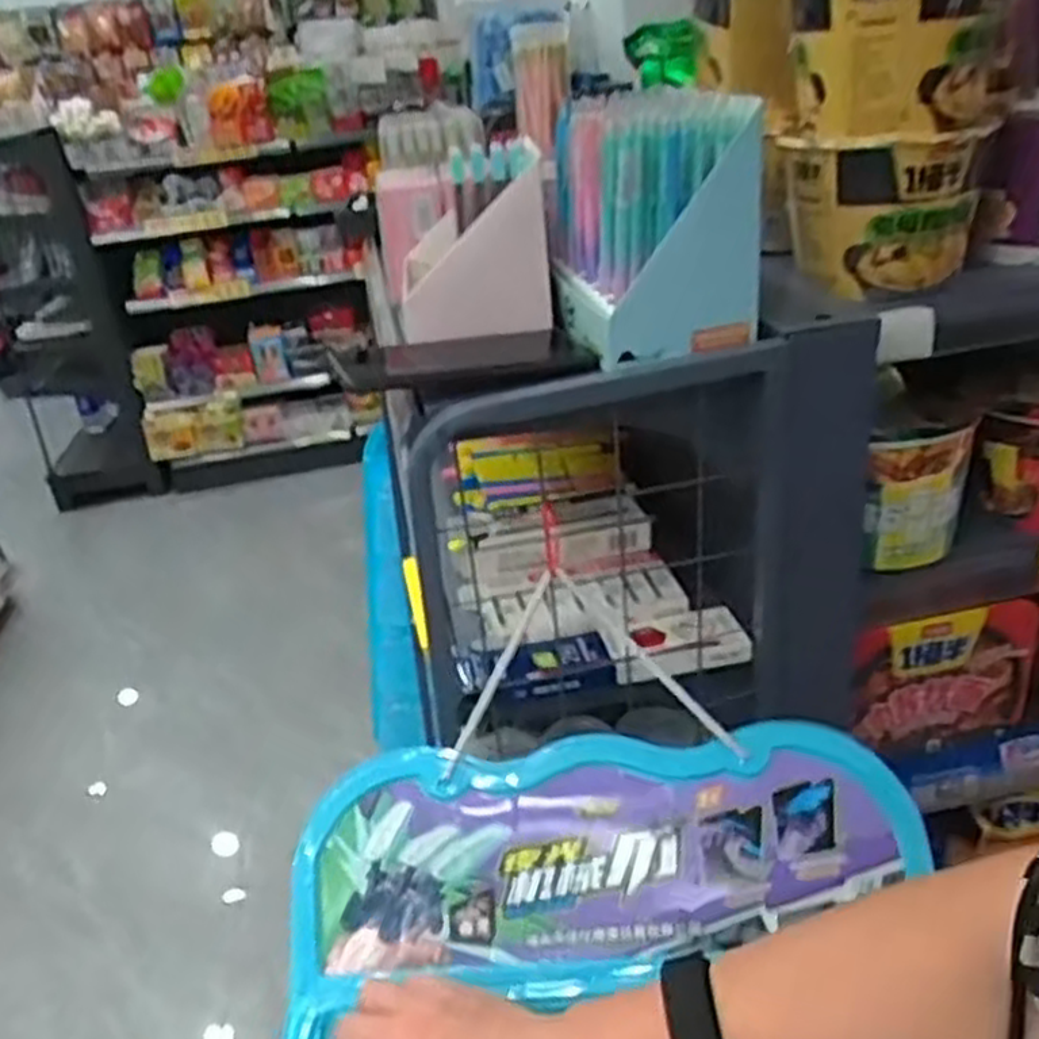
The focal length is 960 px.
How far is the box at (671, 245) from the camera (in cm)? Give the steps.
Edges: (660, 87), (660, 359)
Actual size: about 18.2 cm
Size in pixels = 359 - 87 = 272 px
Depth = focal length * actual size / size in pixels = 960 * 18.2 / 272 = 64.2 cm
